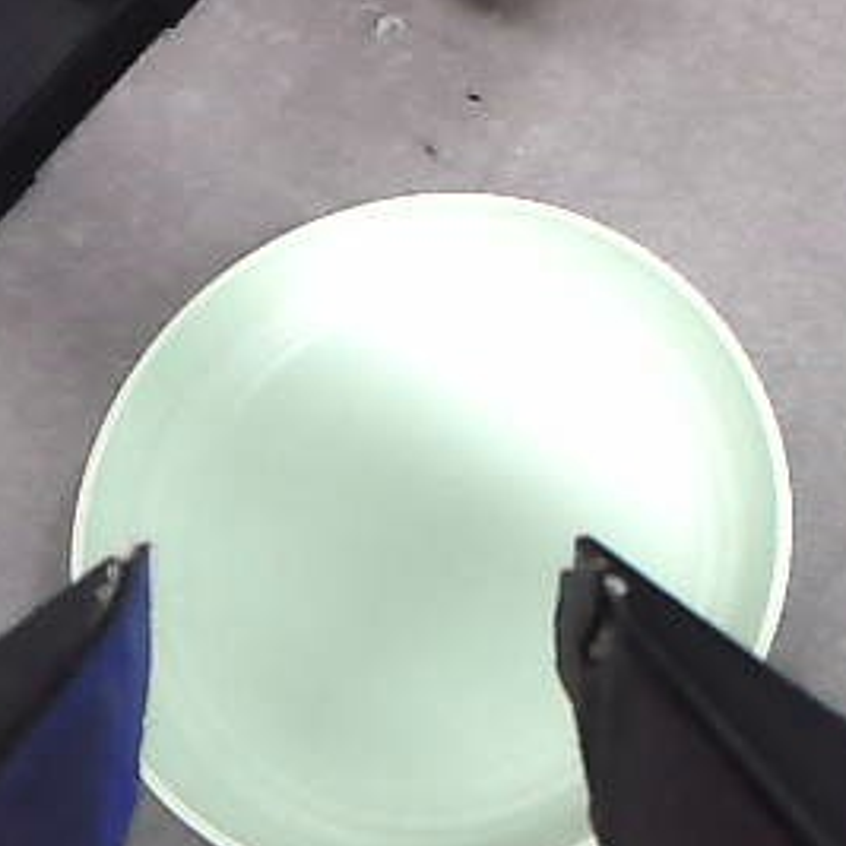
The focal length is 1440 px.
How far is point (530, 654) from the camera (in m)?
0.390
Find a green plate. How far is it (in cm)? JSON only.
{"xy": [429, 537], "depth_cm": 41.3}
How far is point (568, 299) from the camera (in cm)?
42.8
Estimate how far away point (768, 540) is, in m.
0.372
